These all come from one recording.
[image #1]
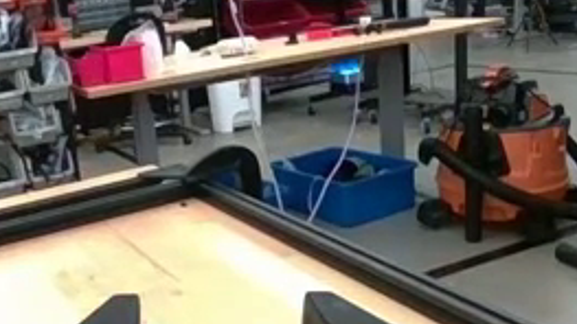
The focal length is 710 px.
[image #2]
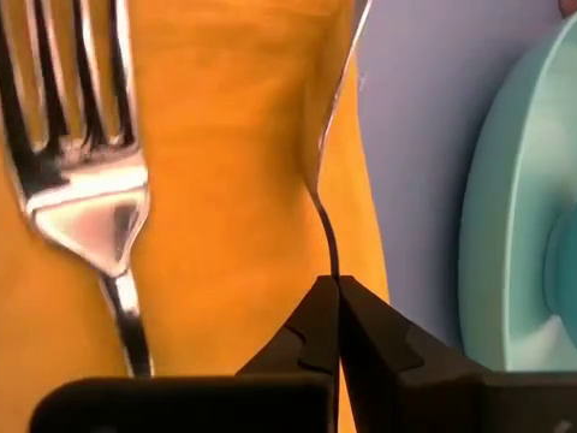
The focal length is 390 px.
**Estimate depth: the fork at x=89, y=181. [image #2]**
9 cm.

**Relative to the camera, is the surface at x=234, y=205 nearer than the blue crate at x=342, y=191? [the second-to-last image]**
yes

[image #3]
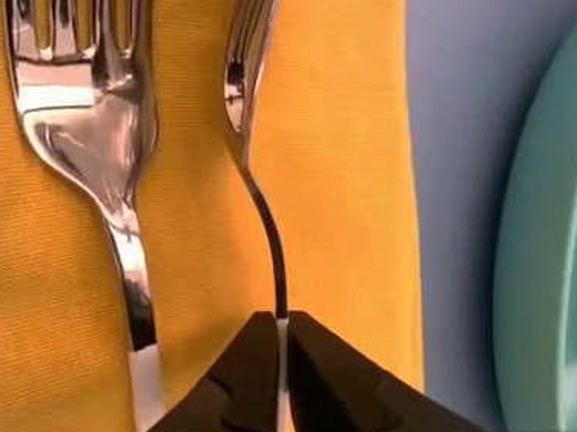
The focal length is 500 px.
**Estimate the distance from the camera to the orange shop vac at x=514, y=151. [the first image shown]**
That's 259 cm.

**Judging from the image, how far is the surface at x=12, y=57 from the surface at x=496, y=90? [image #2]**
It comes to 22 cm.

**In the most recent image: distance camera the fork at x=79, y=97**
I'd estimate 9 cm.

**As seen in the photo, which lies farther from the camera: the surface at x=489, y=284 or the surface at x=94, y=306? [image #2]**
It's the surface at x=489, y=284.

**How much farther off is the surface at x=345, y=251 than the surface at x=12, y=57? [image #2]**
About 6 cm further away.

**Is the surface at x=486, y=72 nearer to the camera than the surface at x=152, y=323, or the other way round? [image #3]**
That's the surface at x=152, y=323.

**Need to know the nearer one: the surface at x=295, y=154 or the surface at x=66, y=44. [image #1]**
The surface at x=66, y=44 is closer to the camera.

